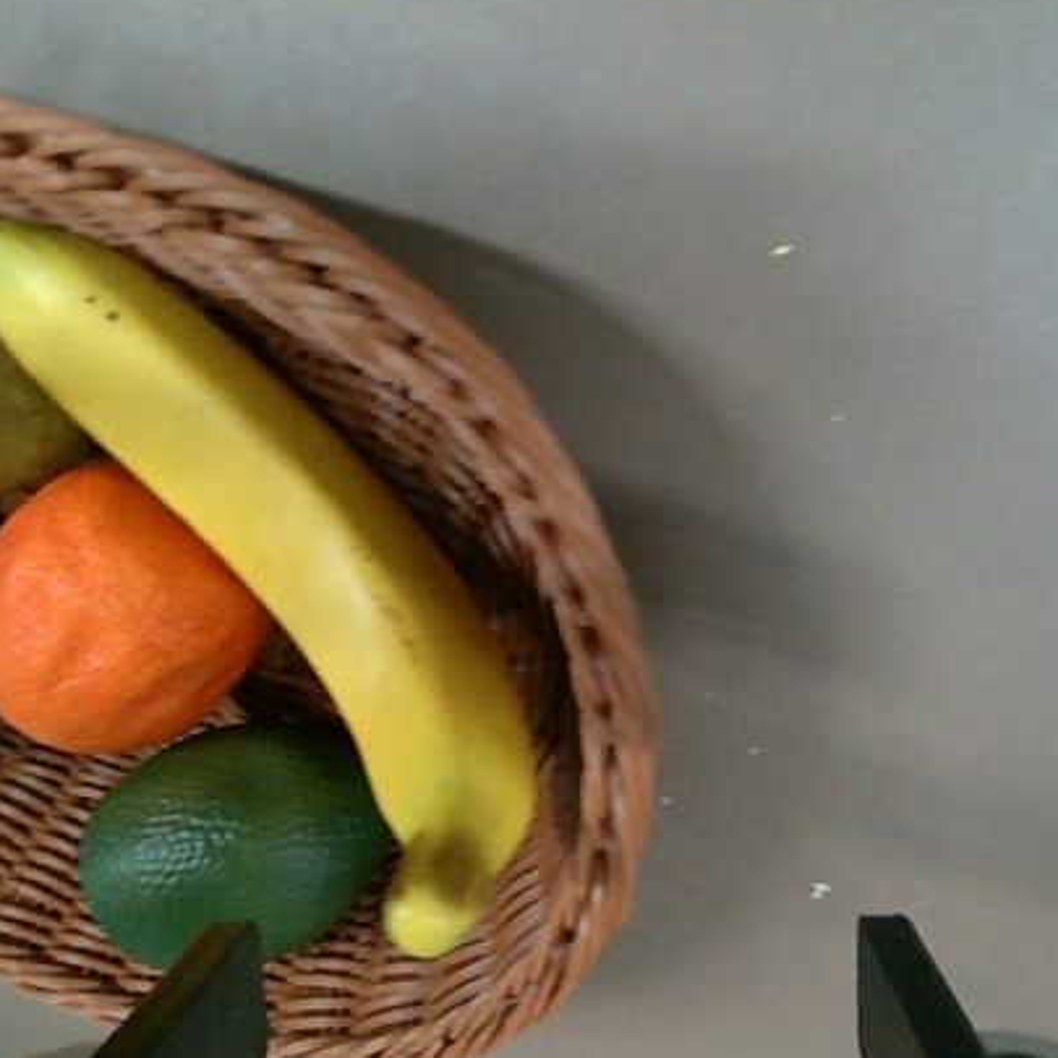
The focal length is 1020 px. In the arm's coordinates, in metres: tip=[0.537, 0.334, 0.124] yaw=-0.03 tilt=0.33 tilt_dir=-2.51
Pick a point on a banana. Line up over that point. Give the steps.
Banana: at (286, 529)
Where the gripper would land: (643, 773)
Offset right in the picture: about -0.080 m
Offset up in the picture: about 0.049 m
Picture right, in the arm's axes = (cos(yaw), sin(yaw)) = (cos(-0.03), sin(-0.03)) = (1.000, -0.030)
Picture up, in the arm's axes = (-sin(yaw), cos(yaw)) = (0.030, 1.000)
Move = offset right * picture right + offset up * picture up = -0.080 * (1.000, -0.030) + 0.049 * (0.030, 1.000) = (-0.079, 0.051) m
New position = tip + move = (0.537, 0.334) + (-0.079, 0.051) = (0.458, 0.385) m
Distance to move = sqrt((-0.079)^2 + 0.051^2) = 0.094 m
Lined up already (within 0.02 m)? 0.094 >= 0.02, so no
